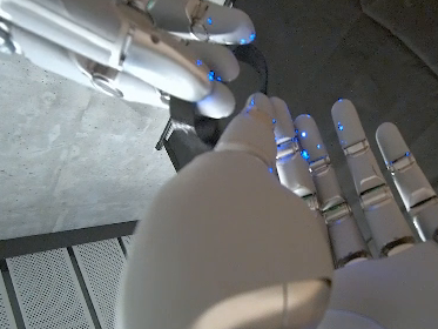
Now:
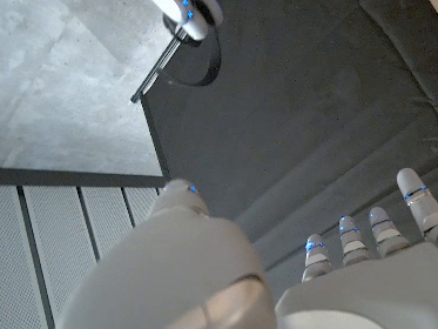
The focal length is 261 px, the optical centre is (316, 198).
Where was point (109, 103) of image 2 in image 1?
[137, 155]
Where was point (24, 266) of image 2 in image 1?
[83, 321]
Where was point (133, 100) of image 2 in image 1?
[157, 147]
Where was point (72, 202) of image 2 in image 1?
[115, 253]
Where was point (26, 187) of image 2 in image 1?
[75, 246]
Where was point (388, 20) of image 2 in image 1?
[395, 20]
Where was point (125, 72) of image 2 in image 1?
[147, 123]
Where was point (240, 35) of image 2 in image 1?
[249, 67]
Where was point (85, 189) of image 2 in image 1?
[125, 238]
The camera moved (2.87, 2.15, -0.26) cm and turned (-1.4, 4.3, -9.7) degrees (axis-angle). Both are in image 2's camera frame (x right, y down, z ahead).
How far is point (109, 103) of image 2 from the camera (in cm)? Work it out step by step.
Match in image 1: (137, 155)
Lens distortion: small, but non-square pixels can throw off triangulation
Estimated depth: about 100.8 cm
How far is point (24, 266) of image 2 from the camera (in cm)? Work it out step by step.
Match in image 1: (83, 321)
Lens distortion: small, but non-square pixels can throw off triangulation
Estimated depth: about 93.1 cm
